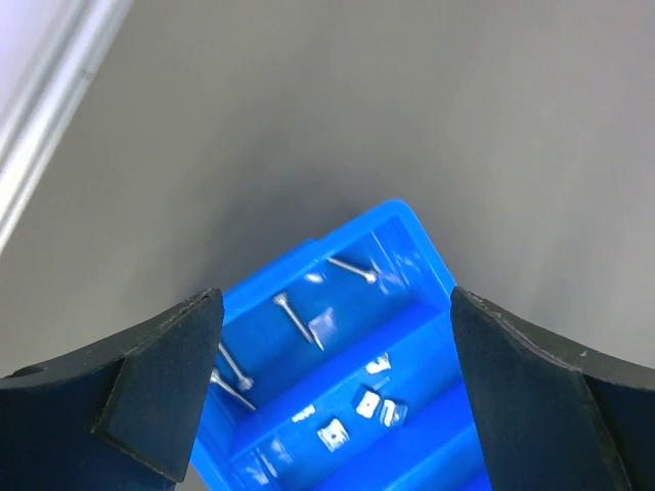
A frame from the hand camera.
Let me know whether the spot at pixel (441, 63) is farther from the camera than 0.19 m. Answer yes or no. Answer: yes
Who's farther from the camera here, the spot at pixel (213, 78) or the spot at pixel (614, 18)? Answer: the spot at pixel (614, 18)
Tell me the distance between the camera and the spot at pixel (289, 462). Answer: about 0.324 m
